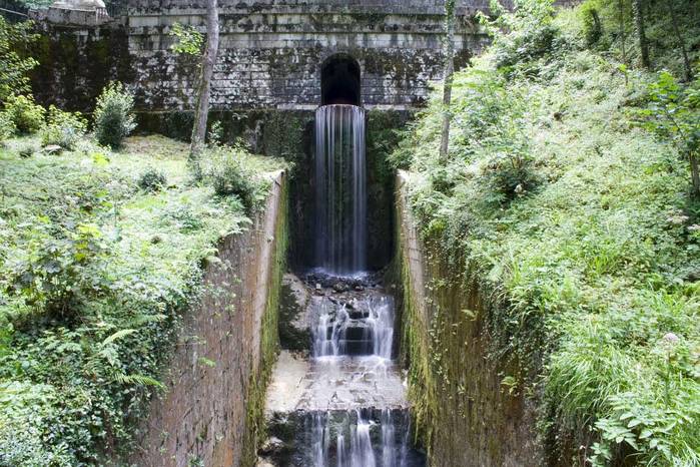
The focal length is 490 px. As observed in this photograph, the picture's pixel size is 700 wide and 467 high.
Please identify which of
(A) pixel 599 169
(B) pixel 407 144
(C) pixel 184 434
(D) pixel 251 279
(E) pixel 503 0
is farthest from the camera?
(E) pixel 503 0

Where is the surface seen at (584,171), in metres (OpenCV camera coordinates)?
(2.81, -0.74, 5.93)

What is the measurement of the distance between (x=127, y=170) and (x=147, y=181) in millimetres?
763

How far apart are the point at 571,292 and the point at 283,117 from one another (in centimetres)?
1073

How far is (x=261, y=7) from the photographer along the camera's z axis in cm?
1419

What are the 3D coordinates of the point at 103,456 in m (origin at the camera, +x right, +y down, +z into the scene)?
(-1.52, 1.37, 3.05)

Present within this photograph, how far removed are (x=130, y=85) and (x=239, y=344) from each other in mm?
10258

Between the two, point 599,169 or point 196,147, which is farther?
point 196,147

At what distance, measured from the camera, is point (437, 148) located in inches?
389

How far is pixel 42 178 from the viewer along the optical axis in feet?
21.8

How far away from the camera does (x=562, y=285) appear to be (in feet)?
13.1

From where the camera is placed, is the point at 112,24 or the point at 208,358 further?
the point at 112,24

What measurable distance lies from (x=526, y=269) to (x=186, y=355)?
3.26 meters

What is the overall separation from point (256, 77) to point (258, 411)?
31.3 ft

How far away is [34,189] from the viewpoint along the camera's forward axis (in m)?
6.15

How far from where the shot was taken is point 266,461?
25.9 feet

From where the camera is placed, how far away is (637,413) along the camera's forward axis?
8.54 ft

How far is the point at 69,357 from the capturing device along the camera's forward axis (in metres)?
3.14

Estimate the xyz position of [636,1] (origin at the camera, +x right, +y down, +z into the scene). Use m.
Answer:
(4.52, -3.66, 7.80)

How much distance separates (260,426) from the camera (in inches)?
314

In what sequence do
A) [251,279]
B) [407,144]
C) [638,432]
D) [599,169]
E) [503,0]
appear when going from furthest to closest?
1. [503,0]
2. [407,144]
3. [251,279]
4. [599,169]
5. [638,432]

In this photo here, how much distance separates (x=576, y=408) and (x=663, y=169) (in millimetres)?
3344

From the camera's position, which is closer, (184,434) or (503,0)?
(184,434)
